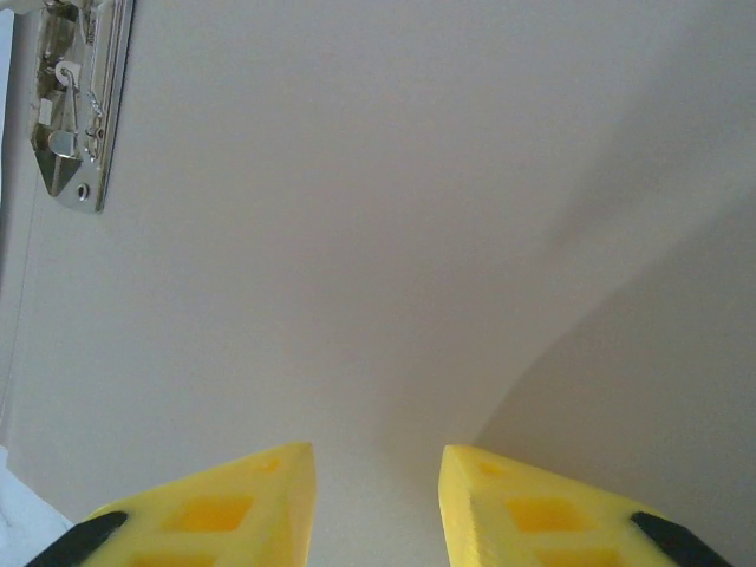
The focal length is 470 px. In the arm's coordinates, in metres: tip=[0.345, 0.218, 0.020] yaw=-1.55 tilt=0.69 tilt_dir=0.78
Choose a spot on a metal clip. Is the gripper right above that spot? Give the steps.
Metal clip: pixel (83, 46)
Spot straight below the gripper: (397, 456)
Gap right in the image ≈ -0.110 m
Gap up in the image ≈ 0.116 m
Image right, in the arm's axes = (cos(yaw), sin(yaw)) = (cos(-1.55), sin(-1.55)) = (0.021, -1.000)
Image up, in the arm's axes = (-sin(yaw), cos(yaw)) = (1.000, 0.021)
Move = gap right × image right + gap up × image up = -0.110 × (0.021, -1.000) + 0.116 × (1.000, 0.021) = (0.114, 0.112) m
Target = tip + move = (0.345, 0.218) + (0.114, 0.112) = (0.459, 0.330) m
Distance to move = √(0.114² + 0.112²) = 0.160 m
Lined up (within 0.02 m)? 0.160 ≥ 0.02, so no
